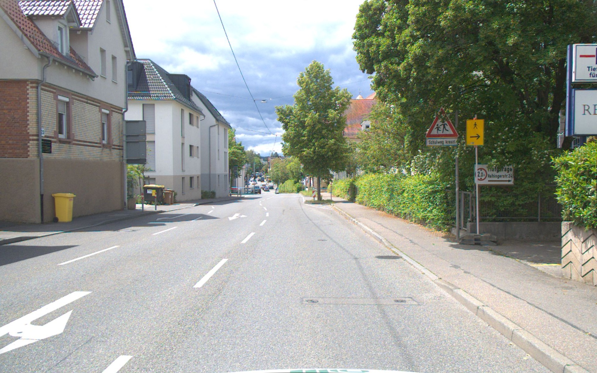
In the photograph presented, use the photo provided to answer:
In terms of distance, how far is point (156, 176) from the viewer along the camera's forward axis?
40353 mm

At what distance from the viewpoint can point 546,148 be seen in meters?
12.0

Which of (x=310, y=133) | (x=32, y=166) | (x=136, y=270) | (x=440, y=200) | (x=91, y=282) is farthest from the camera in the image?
(x=310, y=133)

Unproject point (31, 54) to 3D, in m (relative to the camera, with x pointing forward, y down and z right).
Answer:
(17.94, -4.38, -9.71)

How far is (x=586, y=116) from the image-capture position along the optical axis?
7825mm

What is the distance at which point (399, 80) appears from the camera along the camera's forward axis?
39.2 feet

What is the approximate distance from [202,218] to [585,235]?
18.1 meters

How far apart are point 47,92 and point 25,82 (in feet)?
2.86

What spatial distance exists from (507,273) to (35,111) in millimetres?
16806

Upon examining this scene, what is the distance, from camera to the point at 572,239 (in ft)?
25.8

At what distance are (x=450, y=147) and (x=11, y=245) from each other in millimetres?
12189

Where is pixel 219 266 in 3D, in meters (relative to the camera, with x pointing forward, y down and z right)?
(9.48, 1.49, -1.58)

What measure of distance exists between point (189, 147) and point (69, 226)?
92.4 ft

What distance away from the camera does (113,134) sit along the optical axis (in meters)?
26.1

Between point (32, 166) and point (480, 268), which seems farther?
point (32, 166)

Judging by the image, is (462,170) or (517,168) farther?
(462,170)

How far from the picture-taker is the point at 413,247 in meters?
11.7

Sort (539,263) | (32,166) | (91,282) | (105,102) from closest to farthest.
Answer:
(91,282) → (539,263) → (32,166) → (105,102)

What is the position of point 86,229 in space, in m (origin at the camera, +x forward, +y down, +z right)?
(18.06, 1.57, -7.79)

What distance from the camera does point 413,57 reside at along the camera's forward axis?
427 inches

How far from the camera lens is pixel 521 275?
26.8 feet

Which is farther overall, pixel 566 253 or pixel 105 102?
pixel 105 102

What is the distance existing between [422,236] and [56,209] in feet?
46.2
